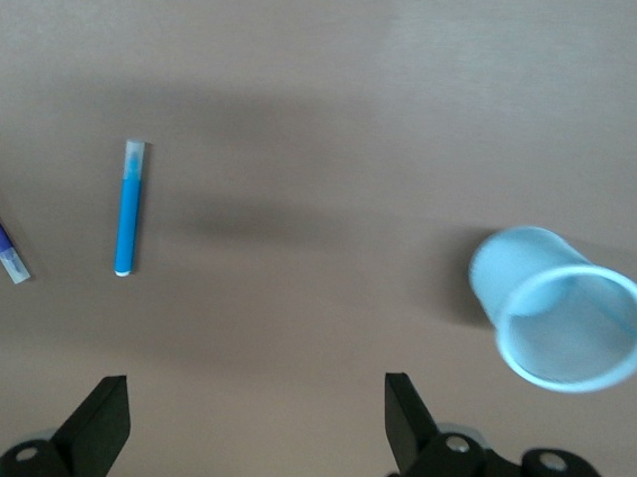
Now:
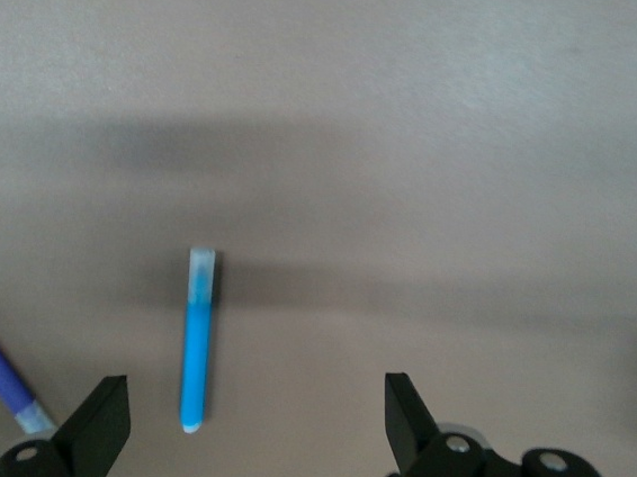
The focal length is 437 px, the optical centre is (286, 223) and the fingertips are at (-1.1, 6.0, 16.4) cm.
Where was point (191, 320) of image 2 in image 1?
[125, 191]
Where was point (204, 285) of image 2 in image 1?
[135, 166]
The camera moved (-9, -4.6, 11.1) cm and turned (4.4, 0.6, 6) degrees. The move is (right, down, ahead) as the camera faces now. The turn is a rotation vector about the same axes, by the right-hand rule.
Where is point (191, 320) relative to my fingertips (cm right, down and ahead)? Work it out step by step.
Match in image 1: (125, 191)
Lens distortion: small
Without the rotation = (125, 191) rotated by (-4.4, -0.6, -6) degrees = (119, 242)
Parallax in y = 242 − 320 = -78 px
Pixels from centre = 242 − 223 = 19 px
Depth = (focal length × move down − pixels from centre × move ahead) ÷ parallax = (437 × (-4.6) − 19 × 11.1) ÷ (-78) = (-2010.2 − 210.9) ÷ (-78) = -2221.1 ÷ (-78) = 28.5 cm
Right of the camera = (x − centre x) × depth ÷ focal length = (191 − 286) × 28.5 ÷ 437 = -6.2 cm
Down from the camera = (y − centre y) × depth ÷ focal length = (320 − 223) × 28.5 ÷ 437 = 6.3 cm
Offset = (right, down, depth) − fingertips = (-6.2, 6.3, 28.5) − (-1.1, 6.0, 16.4) = (-5.1, 0.3, 12.1) cm
Between the fingers? no
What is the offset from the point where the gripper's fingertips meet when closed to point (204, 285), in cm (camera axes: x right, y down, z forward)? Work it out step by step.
Match in image 1: (135, 166)
Lens distortion: small
Without the rotation = (135, 166) rotated by (-4.4, -0.6, -6) degrees = (127, 216)
Parallax in x = 127 − 204 = -77 px
Pixels from centre = 127 − 286 = -159 px
Depth = (focal length × move right − pixels from centre × move ahead) ÷ parallax = (437 × (-9) − (-159) × 11.1) ÷ (-77) = (-3933 − (-1764.9)) ÷ (-77) = -2168.1 ÷ (-77) = 28.2 cm
Right of the camera = (x − centre x) × depth ÷ focal length = (204 − 286) × 28.2 ÷ 437 = -5.3 cm
Down from the camera = (y − centre y) × depth ÷ focal length = (285 − 223) × 28.2 ÷ 437 = 4.0 cm
Offset = (right, down, depth) − fingertips = (-5.3, 4.0, 28.2) − (-1.1, 6.0, 16.4) = (-4.2, -2.0, 11.8) cm
Between the fingers? no
